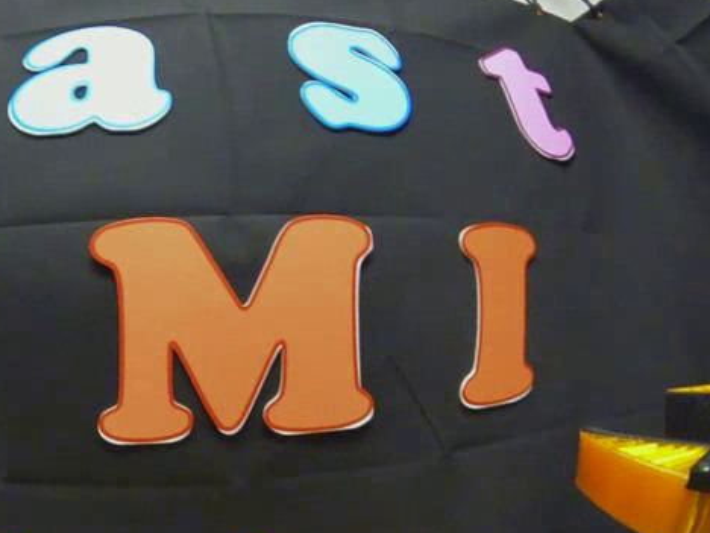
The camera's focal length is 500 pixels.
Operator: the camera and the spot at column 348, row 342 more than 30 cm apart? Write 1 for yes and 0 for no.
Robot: 1
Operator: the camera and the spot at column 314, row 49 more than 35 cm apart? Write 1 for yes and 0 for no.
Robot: 1
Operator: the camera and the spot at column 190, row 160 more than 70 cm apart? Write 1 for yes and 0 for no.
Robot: 0
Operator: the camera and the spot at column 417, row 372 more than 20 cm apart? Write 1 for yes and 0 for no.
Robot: 1
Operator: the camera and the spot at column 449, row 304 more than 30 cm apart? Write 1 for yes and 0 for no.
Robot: 1
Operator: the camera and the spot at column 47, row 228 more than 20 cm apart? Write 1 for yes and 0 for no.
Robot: 1
